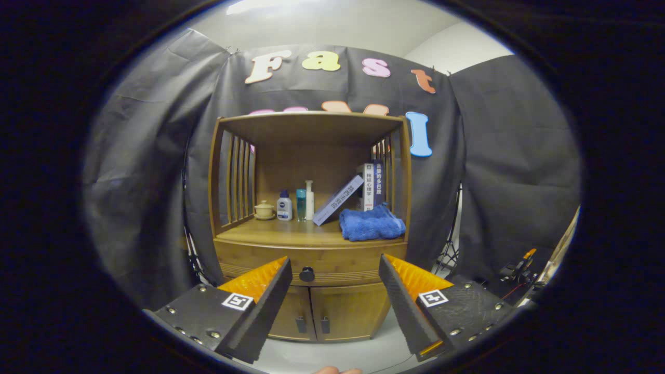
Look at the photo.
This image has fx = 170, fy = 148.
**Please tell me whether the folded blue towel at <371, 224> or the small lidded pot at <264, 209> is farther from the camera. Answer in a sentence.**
The small lidded pot is deeper.

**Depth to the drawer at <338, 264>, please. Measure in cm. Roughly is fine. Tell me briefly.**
Estimated at 41 centimeters.

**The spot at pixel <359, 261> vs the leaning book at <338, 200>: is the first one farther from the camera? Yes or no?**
no

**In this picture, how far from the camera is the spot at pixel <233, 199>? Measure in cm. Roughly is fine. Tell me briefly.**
Close to 54 centimeters.

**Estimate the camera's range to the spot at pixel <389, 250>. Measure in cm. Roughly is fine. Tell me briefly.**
41 centimeters from the camera.

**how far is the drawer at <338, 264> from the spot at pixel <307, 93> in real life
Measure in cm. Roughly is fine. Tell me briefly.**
Roughly 88 centimeters in a straight line.

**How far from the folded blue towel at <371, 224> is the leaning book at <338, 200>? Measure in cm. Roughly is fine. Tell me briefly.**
approx 20 centimeters

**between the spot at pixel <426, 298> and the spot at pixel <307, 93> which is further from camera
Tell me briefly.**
Farther: the spot at pixel <307, 93>

